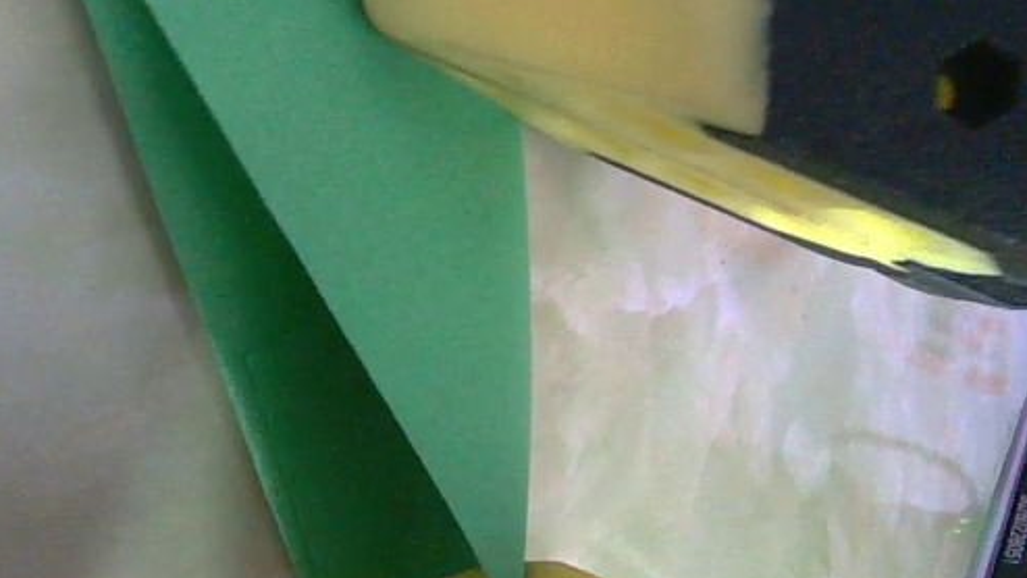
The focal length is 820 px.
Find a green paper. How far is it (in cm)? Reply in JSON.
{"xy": [383, 171], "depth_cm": 7.7}
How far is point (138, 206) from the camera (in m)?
0.071
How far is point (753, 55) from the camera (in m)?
0.055
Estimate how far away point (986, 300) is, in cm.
9.1
